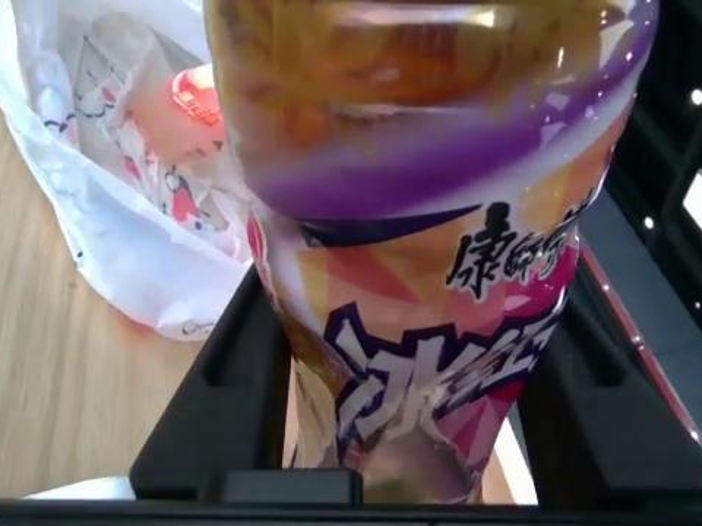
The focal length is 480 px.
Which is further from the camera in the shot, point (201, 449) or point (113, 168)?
point (113, 168)

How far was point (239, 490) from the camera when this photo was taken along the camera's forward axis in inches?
2.44

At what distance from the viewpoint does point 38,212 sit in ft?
0.82

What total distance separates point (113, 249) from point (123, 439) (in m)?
0.10

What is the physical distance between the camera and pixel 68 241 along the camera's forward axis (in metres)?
0.24

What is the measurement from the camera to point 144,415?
26.5 cm

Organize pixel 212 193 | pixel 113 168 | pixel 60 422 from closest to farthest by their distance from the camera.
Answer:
pixel 60 422 → pixel 113 168 → pixel 212 193

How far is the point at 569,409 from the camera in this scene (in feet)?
0.25

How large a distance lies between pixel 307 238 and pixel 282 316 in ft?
0.07

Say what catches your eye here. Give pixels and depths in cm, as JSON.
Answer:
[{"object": "bottle", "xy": [438, 278], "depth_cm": 7.0}]

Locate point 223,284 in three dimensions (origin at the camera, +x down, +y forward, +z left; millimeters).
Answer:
(14, 307, 82)

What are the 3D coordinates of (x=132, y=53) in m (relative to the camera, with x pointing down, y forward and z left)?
(-0.164, 0.373, 0.171)

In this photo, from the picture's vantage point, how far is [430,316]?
7.4 centimetres

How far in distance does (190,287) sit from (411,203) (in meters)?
0.25

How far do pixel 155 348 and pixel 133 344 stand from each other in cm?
1.8

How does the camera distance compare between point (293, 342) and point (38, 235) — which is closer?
point (293, 342)

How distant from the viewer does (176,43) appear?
388 mm

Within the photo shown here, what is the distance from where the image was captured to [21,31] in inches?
9.70
